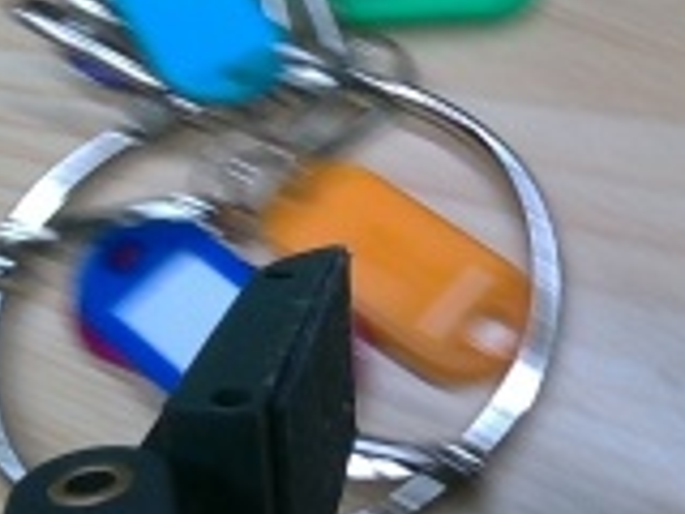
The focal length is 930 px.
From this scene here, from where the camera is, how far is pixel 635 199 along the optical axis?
0.148 meters

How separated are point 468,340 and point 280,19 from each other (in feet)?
0.229

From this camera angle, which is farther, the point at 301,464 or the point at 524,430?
the point at 524,430

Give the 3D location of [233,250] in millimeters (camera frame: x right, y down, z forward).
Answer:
(-17, -1, 153)

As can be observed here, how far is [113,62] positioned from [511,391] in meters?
0.091

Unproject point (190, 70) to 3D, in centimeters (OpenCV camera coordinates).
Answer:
(-2.3, -3.0, 15.6)

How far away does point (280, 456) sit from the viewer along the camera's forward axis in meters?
0.075

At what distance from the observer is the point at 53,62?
7.19 inches

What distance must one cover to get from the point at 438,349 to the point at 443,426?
0.44 inches

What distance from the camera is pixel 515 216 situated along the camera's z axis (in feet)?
0.493

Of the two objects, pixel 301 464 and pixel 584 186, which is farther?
pixel 584 186

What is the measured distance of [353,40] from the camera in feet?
0.565

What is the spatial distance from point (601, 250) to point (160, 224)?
6.9cm

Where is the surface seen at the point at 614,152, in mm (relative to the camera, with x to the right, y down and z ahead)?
(46, -18, 154)

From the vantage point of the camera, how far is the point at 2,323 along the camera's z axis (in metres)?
0.153

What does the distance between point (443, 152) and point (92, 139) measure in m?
0.061

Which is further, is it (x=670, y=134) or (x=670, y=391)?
(x=670, y=134)

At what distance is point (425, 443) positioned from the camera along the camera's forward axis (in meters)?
0.132

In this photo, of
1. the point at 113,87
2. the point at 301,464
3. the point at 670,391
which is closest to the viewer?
the point at 301,464

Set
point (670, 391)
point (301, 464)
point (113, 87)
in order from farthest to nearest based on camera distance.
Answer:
point (113, 87)
point (670, 391)
point (301, 464)

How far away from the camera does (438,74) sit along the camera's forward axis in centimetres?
16.9

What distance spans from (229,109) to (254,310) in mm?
81

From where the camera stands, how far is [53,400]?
14.5 cm
